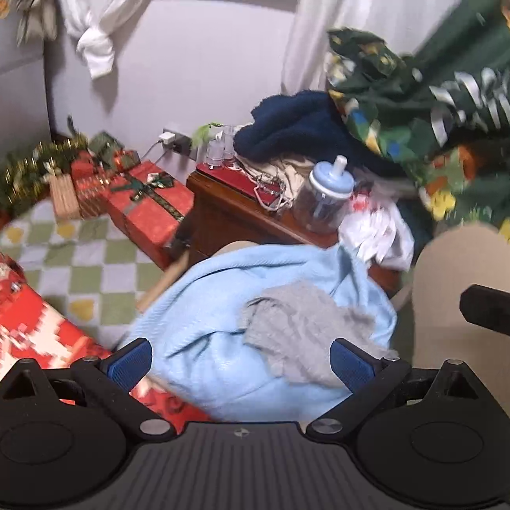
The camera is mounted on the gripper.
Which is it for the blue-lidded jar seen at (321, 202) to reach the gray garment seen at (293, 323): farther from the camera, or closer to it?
closer
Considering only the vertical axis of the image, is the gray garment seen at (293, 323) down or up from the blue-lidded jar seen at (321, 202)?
down
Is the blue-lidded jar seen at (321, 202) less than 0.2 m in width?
Yes
